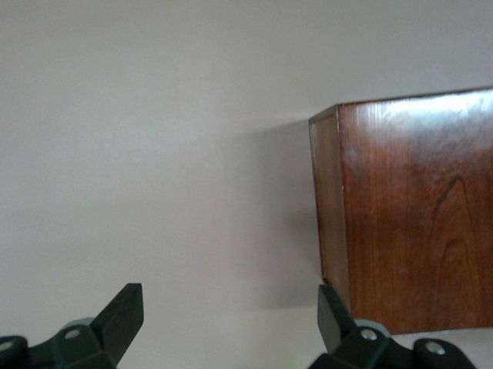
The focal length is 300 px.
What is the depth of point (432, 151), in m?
0.401
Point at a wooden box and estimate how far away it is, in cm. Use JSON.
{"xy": [407, 207], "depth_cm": 41.1}
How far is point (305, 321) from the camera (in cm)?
66.2
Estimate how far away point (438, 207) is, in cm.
41.0
